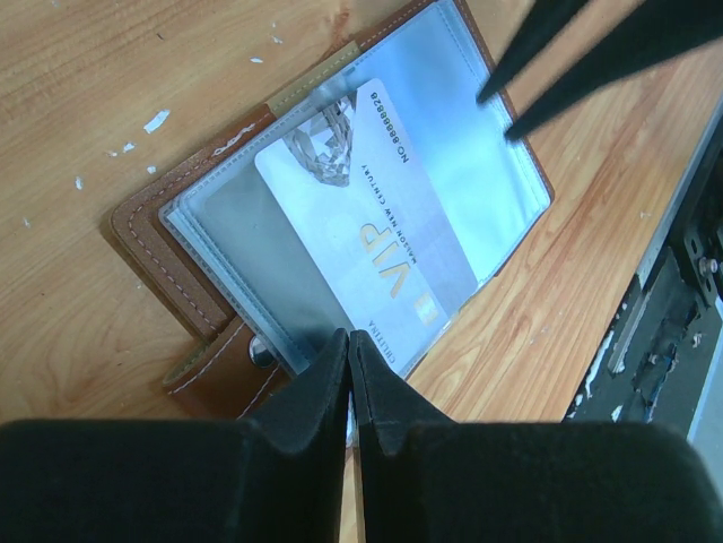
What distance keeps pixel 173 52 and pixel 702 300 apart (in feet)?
1.224

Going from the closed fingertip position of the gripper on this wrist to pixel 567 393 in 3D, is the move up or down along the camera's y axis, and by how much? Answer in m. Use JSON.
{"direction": "down", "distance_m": 0.041}

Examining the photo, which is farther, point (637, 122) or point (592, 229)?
point (637, 122)

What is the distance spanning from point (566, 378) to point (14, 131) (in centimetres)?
24.4

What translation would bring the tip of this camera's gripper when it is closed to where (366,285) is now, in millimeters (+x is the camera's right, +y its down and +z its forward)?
(6, -16, 5)

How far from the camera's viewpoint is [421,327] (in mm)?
169

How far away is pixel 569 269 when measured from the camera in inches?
9.92

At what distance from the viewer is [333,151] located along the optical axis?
14.9 cm

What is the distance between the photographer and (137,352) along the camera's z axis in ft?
0.405

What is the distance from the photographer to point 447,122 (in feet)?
0.578

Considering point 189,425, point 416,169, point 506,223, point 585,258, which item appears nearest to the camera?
point 189,425

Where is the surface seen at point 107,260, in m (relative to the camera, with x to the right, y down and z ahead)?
(-0.064, -0.003, 0.120)

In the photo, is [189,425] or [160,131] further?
[160,131]

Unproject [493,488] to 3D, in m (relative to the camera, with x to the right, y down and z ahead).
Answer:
(0.009, 0.014, 0.032)

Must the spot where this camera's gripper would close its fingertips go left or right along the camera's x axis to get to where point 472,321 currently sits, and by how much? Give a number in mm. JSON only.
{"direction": "right", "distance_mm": 50}

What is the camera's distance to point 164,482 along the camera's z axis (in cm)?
3.1

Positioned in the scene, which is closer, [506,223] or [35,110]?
[35,110]

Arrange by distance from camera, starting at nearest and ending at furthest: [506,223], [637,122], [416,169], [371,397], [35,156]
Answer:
1. [371,397]
2. [35,156]
3. [416,169]
4. [506,223]
5. [637,122]

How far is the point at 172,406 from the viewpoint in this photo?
128 mm

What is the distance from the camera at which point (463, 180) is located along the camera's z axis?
18.2 cm

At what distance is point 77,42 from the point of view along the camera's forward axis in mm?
118

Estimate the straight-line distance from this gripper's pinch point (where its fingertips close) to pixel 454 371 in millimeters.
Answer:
66

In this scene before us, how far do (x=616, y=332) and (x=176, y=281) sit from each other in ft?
0.819

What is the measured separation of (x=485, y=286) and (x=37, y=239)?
0.533 feet

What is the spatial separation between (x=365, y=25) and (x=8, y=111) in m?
0.118

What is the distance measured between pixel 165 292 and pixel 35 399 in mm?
38

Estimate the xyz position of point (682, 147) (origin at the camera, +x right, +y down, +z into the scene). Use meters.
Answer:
(0.230, -0.089, 0.352)
